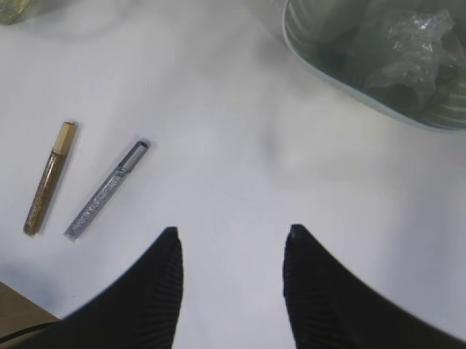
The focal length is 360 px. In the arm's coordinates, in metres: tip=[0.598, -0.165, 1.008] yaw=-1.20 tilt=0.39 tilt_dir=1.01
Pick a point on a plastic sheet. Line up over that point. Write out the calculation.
Plastic sheet: at (411, 43)
Going straight down, the gripper lands at: (282, 163)
Offset right in the image ≈ 0.095 m
Offset up in the image ≈ 0.095 m
Image right, in the arm's axes = (cos(yaw), sin(yaw)) = (cos(-1.20), sin(-1.20)) = (0.362, -0.932)
Image up, in the arm's axes = (-sin(yaw), cos(yaw)) = (0.932, 0.362)
Move = offset right × image right + offset up × image up = 0.095 × (0.362, -0.932) + 0.095 × (0.932, 0.362) = (0.123, -0.054) m
New position = tip + move = (0.598, -0.165) + (0.123, -0.054) = (0.721, -0.219) m
Length of the move = √(0.123² + (-0.054)²) = 0.134 m
Lined up before moving (within 0.02 m)? 0.134 ≥ 0.02, so no
